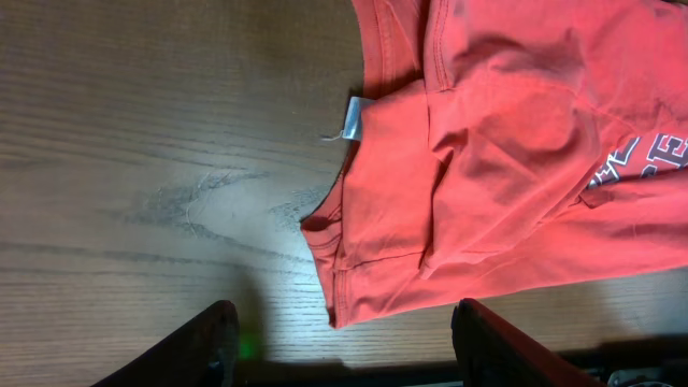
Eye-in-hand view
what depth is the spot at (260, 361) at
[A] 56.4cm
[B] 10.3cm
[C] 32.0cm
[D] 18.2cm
C
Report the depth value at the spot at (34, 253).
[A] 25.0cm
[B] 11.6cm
A
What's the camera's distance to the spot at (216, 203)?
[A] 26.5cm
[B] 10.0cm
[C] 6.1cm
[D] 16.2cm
A
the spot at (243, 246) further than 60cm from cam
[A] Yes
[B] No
B
